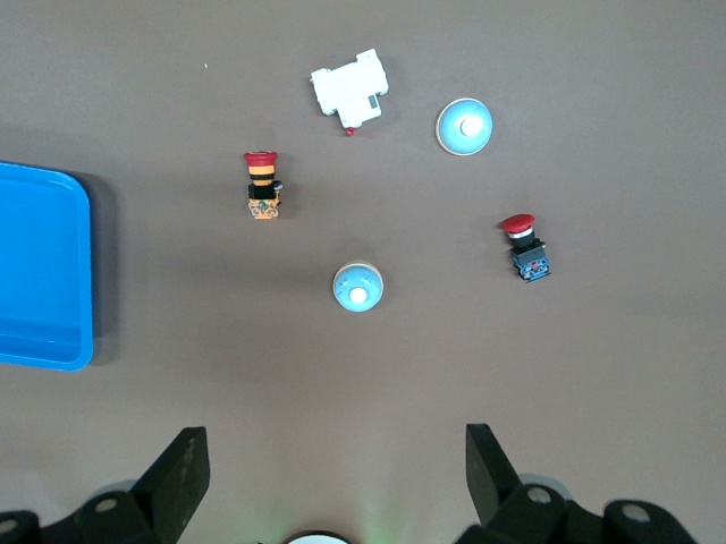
The actual distance between pixel column 374, row 136 and pixel column 353, row 353 is close to 28.3 centimetres.
As the crow flies, pixel column 549, row 508 to pixel column 144, row 220 is 56.8 centimetres.
The scene depth at pixel column 374, row 136 is 51.7 centimetres.
The range from the camera to pixel column 144, row 220 is 55.2 centimetres.
The scene depth at pixel column 264, row 518 is 68.2 centimetres.
Pixel column 129, row 499 sits 10.8 centimetres from the camera.
The camera sees pixel column 549, row 508 at a depth of 9.9 centimetres.
